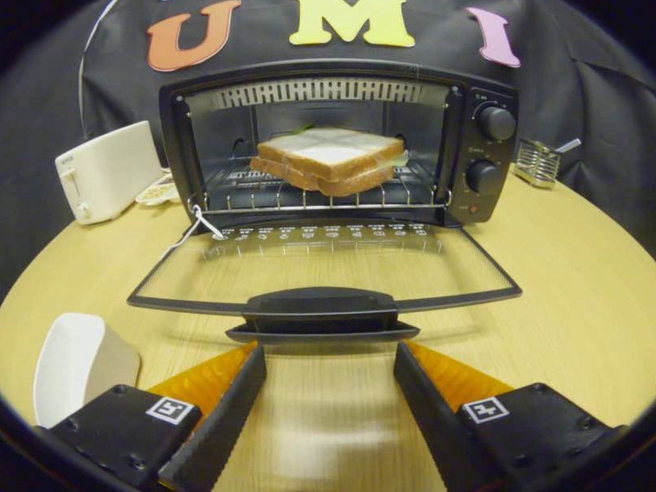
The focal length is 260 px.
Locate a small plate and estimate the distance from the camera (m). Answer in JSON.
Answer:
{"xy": [158, 191], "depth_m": 0.369}

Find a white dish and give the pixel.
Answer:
(77, 364)

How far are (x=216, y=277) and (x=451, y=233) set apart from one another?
0.258 m

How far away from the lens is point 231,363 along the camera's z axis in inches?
4.57

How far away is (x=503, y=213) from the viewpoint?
31.1 centimetres

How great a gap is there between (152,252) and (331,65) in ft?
0.949

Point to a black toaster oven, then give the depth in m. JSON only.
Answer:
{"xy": [491, 157], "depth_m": 0.205}

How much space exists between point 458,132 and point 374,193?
113 millimetres

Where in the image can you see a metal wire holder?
(537, 162)

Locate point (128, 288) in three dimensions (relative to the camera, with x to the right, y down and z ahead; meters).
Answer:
(-0.204, 0.049, 0.203)

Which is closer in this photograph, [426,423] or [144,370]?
[426,423]

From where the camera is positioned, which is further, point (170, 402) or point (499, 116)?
point (499, 116)

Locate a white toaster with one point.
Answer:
(106, 171)

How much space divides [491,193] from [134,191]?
55.6 centimetres

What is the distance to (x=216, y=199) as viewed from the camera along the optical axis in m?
0.267

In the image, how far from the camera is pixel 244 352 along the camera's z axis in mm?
131

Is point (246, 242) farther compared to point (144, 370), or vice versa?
point (246, 242)

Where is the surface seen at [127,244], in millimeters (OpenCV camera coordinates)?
(-267, -2, 270)

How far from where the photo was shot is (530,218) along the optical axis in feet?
0.984

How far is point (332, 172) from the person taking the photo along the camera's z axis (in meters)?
0.220

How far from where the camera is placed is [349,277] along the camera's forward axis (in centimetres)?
22.4

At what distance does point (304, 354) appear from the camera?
159 millimetres
